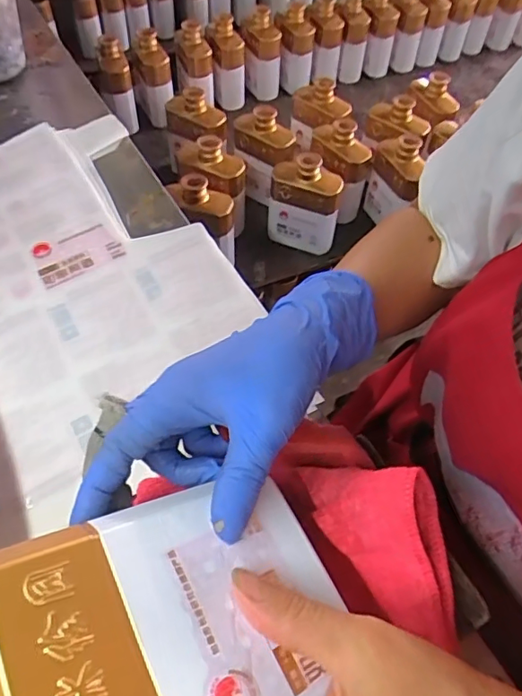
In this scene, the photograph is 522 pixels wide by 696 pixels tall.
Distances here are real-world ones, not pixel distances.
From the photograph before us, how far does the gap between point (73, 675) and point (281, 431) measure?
120 millimetres

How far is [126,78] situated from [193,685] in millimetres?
1066

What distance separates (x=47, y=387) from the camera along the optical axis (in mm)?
402

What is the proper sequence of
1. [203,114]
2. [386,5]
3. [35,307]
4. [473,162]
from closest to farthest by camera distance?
[473,162] < [35,307] < [203,114] < [386,5]

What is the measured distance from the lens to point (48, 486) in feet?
1.179

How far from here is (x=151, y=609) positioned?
0.668ft

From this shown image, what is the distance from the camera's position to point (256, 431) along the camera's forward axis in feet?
0.796

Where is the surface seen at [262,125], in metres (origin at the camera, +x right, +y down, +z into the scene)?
(0.002, -0.370, 0.901)

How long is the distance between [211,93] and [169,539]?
106.9 centimetres

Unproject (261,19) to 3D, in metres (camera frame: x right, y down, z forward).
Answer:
(0.001, -0.685, 1.131)

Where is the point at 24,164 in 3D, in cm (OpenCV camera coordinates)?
(-22.6, -17.6, 52.0)

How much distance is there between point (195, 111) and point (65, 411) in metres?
0.694

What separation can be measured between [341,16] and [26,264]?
1.026m

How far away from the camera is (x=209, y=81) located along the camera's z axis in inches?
42.89

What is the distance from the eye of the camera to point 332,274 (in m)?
0.313

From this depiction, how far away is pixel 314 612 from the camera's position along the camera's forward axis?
212mm

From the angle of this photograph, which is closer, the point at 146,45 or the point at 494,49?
the point at 146,45

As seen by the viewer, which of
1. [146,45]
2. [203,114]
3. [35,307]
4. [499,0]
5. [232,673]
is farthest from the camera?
[499,0]

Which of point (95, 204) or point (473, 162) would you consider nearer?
point (473, 162)

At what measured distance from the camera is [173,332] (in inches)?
16.81

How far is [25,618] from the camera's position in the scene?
18.4 centimetres

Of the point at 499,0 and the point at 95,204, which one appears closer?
the point at 95,204

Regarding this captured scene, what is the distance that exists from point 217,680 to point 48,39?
2.338 feet
